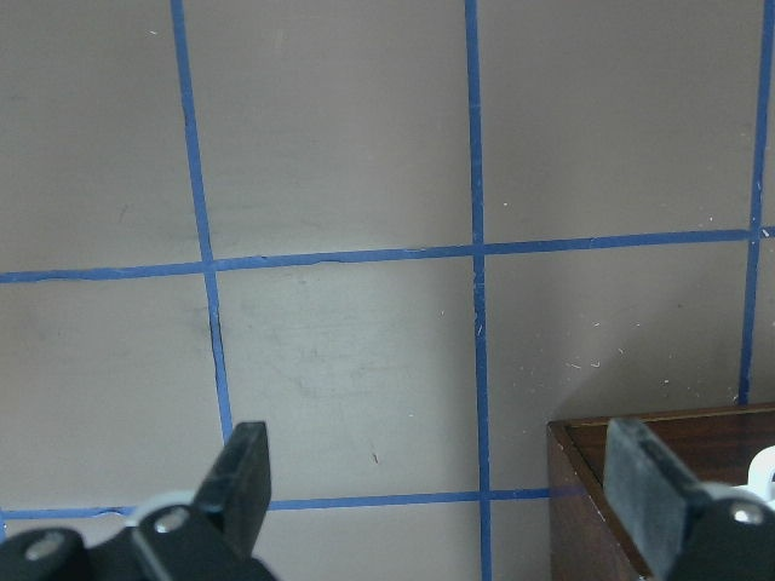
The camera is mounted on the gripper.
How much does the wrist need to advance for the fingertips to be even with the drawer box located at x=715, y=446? Roughly 11.0 inches ahead of the tips.
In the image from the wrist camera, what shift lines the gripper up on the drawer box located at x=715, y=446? It needs 9.5 inches right and 5.8 inches down.
